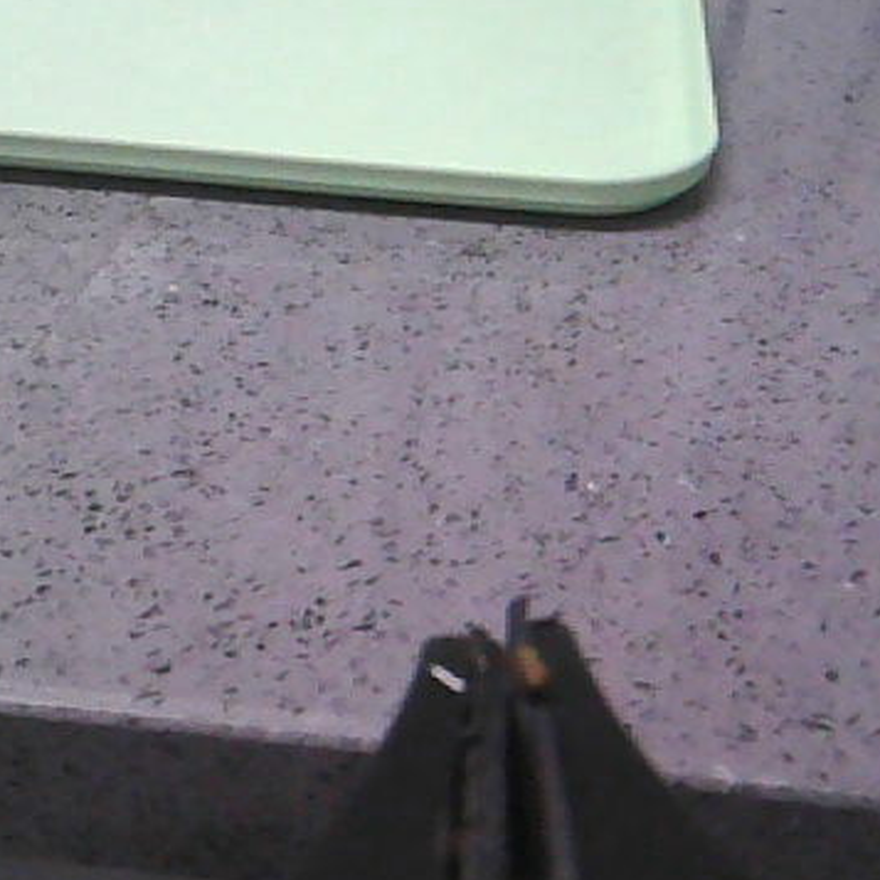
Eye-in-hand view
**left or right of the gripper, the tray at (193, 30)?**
left

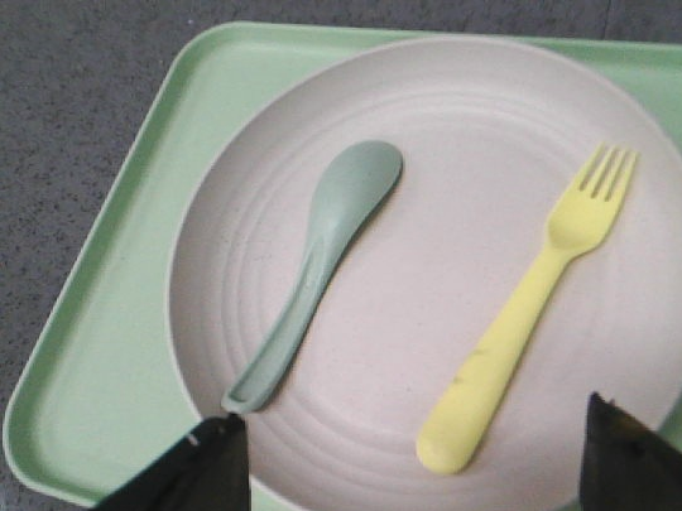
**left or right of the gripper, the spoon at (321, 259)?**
left

